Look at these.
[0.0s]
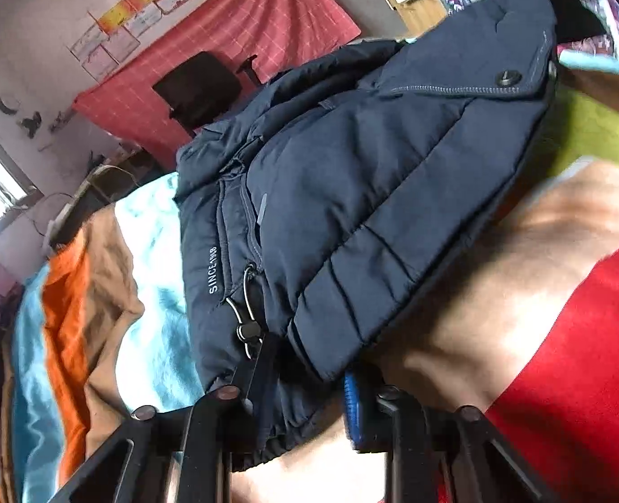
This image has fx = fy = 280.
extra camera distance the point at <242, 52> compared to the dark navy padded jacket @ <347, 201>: 138.8cm.
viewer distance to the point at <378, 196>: 11.8cm.
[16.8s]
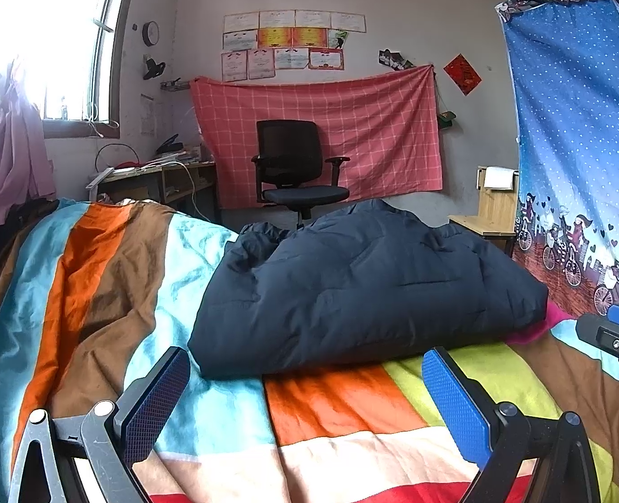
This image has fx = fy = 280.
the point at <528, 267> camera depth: 97.3cm.
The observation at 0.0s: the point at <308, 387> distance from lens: 10.3cm.
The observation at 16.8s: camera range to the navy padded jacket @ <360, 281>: 31.4cm.
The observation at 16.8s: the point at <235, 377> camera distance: 31.6cm.
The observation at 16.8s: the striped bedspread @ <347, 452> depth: 20.9cm.
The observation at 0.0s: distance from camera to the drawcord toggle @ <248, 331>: 12.4cm.
